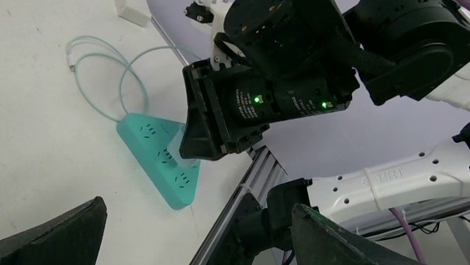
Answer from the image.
From the viewpoint of this photo, the teal triangular power strip @ (148, 135) is 18 inches away.
Lining my fingers up with the teal triangular power strip @ (148, 135) takes a sideways move of 3 inches to the left.
